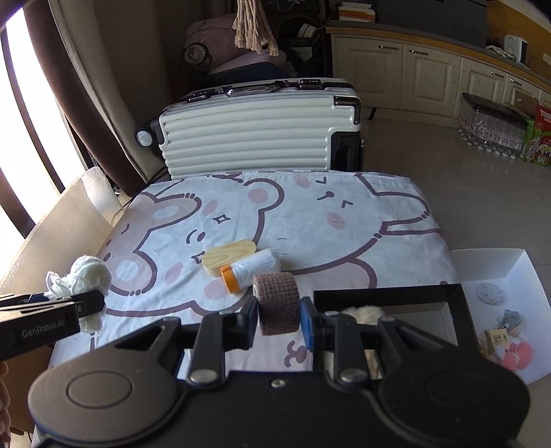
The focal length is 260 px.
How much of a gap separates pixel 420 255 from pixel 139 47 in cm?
89.2

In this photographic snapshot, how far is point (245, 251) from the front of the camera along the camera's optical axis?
0.41 meters

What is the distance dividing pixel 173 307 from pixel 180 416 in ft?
1.22

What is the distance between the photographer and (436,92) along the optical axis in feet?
3.40

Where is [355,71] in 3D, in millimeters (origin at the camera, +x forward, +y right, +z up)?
(1062, 381, 851)

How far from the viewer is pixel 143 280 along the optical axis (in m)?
0.42

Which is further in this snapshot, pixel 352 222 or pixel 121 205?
pixel 121 205

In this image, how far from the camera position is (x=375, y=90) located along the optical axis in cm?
112.1

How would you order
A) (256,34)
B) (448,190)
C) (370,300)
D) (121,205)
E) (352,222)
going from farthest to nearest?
1. (448,190)
2. (121,205)
3. (352,222)
4. (256,34)
5. (370,300)

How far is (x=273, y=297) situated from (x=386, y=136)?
3.935 feet

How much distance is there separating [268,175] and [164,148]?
0.28 metres

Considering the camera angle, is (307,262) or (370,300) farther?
(307,262)

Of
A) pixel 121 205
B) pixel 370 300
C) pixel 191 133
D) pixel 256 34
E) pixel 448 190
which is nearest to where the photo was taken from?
pixel 370 300

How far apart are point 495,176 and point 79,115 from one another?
1508 millimetres

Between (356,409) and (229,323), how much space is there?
0.06 metres

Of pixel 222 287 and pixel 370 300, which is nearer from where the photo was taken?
pixel 370 300

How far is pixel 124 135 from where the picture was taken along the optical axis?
20.34 inches

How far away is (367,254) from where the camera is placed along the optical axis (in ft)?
1.33

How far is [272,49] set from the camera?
14.36 inches

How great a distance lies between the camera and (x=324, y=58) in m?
1.04

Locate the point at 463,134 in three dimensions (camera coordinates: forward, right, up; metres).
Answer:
(1.069, 1.009, 0.576)

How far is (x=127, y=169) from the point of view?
0.59 metres

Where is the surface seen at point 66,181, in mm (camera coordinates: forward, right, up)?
(494, -573, 153)
